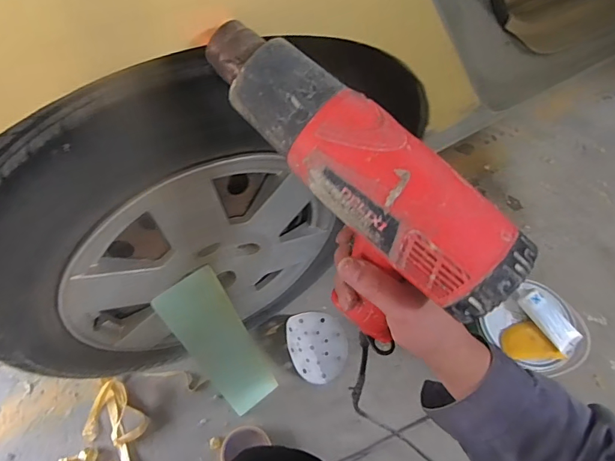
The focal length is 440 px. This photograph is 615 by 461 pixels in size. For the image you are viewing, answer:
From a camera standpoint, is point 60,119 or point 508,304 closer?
point 60,119

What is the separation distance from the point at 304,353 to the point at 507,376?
55.0 cm

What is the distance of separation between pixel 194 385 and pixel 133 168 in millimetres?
558

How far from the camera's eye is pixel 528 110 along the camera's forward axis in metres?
1.13

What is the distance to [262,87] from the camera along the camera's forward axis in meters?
0.27

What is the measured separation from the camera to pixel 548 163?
42.61 inches

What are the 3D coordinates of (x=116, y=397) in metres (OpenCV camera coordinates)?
(-0.370, 0.322, 0.842)

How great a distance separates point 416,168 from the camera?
26.2cm

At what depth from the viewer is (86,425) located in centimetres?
82.1

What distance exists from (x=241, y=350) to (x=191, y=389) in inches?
7.23

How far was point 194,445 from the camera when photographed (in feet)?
2.66

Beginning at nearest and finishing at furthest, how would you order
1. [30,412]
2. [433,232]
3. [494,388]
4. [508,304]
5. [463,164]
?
[433,232], [494,388], [508,304], [30,412], [463,164]

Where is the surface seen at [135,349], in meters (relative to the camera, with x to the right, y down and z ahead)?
(-0.276, 0.191, 0.698)

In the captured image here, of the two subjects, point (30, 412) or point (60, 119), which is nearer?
point (60, 119)

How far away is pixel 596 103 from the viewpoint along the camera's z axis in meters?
1.18

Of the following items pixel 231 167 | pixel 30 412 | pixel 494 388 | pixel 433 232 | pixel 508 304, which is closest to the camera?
pixel 433 232

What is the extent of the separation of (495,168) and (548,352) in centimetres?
53.7

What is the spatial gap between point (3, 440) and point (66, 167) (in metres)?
0.71

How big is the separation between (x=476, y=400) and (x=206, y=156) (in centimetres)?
35.4

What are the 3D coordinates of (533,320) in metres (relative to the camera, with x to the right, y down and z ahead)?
(0.375, 0.149, 0.722)

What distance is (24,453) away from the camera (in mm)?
807

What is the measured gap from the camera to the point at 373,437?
31.01 inches

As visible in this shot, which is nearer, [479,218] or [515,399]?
[479,218]
